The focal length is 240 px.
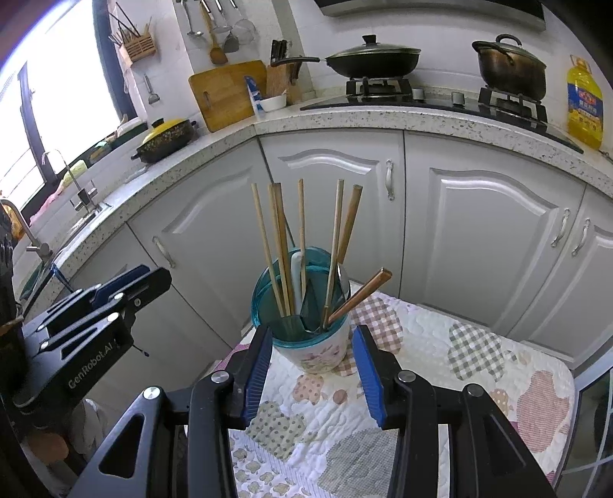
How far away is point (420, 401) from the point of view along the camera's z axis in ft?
0.206

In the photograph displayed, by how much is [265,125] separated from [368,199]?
0.362m

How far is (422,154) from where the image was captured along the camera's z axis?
423mm

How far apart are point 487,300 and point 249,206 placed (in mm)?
808

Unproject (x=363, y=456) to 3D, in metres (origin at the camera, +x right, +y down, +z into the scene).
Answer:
(0.067, 0.230, 0.222)

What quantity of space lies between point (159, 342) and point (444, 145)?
87.2 cm

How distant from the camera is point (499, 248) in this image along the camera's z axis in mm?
441

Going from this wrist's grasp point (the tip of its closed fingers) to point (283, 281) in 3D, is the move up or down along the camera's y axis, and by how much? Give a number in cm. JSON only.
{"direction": "up", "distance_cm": 2.4}

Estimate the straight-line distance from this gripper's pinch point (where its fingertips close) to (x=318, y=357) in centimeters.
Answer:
14.8

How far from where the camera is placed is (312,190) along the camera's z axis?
69.6 cm

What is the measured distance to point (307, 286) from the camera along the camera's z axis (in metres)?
0.314

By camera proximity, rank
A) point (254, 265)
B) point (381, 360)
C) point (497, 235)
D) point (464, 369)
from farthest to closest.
point (254, 265), point (497, 235), point (464, 369), point (381, 360)

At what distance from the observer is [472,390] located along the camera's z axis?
6.2 cm

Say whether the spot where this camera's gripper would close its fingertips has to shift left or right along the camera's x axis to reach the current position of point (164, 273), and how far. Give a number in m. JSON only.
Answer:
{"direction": "left", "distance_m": 0.106}

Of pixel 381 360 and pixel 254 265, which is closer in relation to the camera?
pixel 381 360

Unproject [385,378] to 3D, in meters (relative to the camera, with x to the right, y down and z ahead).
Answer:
(0.028, 0.039, 0.077)

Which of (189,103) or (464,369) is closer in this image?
(464,369)

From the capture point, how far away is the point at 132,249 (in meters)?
0.451

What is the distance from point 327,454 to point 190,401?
0.871ft

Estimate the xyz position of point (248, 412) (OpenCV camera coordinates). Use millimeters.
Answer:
(-19, 44, 63)

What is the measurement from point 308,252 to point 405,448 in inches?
10.44

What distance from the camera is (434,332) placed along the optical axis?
0.318m

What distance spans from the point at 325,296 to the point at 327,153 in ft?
1.417

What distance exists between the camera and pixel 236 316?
2.712 ft

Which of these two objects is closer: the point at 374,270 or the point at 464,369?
the point at 464,369

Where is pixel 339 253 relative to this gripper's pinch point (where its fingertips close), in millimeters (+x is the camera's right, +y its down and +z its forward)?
(31, -55, 117)

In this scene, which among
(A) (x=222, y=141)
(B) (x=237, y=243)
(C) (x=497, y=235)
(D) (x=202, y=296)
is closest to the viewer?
(C) (x=497, y=235)
